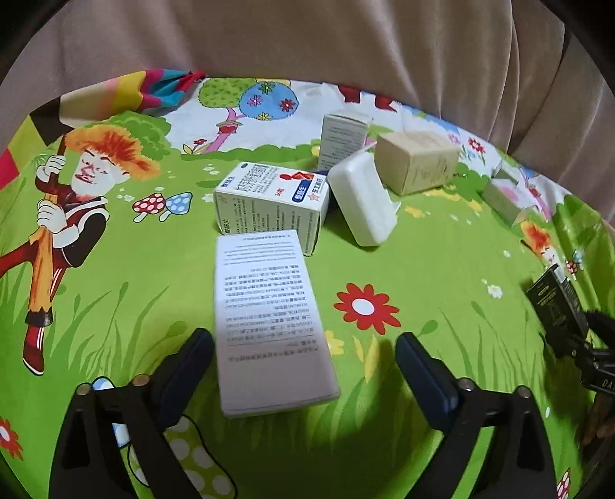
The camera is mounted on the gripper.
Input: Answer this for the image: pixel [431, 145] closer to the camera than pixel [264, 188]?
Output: No
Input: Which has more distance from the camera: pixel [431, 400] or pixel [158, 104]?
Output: Pixel [158, 104]
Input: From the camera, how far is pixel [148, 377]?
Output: Around 3 in
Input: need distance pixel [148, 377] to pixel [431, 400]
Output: Around 4 in
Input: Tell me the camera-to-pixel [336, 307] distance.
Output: Around 5 in
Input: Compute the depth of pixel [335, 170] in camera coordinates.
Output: Around 5 in
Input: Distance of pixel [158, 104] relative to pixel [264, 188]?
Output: Around 12 in
